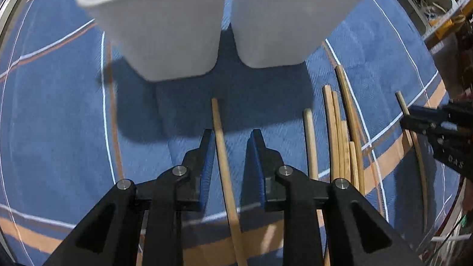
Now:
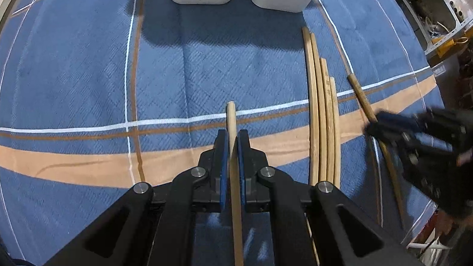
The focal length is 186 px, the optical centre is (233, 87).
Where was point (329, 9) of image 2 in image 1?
[336, 44]
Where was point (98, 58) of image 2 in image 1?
[82, 158]
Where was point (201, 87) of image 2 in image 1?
hidden
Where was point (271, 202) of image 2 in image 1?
on the gripper
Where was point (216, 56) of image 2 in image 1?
hidden
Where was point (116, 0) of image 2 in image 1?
[84, 77]
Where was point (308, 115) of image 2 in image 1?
hidden
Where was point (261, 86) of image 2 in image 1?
hidden
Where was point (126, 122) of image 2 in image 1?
hidden
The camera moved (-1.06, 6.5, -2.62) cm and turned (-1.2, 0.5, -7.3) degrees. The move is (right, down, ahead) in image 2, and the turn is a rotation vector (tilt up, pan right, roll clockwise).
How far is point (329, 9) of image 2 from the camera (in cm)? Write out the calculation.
In image 1: (336, 44)
Lens distortion: too large to triangulate
Estimated depth ≈ 20.4 cm
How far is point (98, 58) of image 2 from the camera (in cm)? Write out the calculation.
In image 1: (82, 158)
Lens distortion: too large to triangulate
Estimated depth ≈ 13.1 cm
